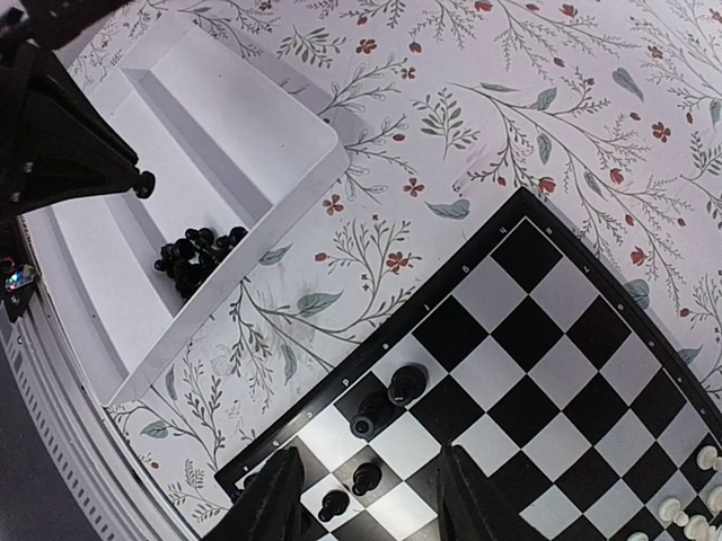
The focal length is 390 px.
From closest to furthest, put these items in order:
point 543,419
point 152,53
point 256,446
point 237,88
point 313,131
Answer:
point 543,419 < point 256,446 < point 313,131 < point 237,88 < point 152,53

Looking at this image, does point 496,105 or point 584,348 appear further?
point 496,105

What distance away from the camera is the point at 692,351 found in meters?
0.186

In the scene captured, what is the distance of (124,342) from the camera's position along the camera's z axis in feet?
0.910

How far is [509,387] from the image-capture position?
198mm

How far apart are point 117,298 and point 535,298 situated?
1.046 feet

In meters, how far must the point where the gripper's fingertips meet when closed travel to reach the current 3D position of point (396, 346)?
0.123

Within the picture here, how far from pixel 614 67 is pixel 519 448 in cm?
27.9

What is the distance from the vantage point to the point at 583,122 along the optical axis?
8.84 inches

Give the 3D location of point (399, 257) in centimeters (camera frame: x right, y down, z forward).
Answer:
(2.3, -0.7, 24.0)

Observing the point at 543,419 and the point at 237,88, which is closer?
the point at 543,419

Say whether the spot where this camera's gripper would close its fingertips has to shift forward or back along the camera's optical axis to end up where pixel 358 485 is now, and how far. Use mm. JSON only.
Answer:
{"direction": "forward", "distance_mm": 104}

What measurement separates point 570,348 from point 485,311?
5.5 cm

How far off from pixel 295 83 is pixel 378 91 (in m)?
0.070

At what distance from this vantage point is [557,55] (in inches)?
9.25

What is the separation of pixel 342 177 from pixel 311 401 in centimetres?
14.7

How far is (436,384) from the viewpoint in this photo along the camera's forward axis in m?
0.207

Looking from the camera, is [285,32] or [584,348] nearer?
[584,348]

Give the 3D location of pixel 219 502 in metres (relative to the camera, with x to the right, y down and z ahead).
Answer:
(-0.108, 0.177, 0.241)

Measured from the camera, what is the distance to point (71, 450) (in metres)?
0.279

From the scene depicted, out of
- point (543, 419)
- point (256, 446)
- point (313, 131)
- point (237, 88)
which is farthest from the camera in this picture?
point (237, 88)

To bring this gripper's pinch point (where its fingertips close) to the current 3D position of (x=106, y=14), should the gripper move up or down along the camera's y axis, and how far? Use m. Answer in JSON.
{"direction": "up", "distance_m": 0.132}

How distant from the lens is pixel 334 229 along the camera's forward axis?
252mm

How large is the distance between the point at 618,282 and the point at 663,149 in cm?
11.4

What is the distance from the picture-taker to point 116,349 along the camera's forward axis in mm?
278

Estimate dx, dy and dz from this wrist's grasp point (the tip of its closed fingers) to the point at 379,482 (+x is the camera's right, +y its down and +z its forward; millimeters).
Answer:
(9, 75, 111)

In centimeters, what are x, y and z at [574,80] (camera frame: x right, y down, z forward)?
(15.5, -13.7, 23.0)
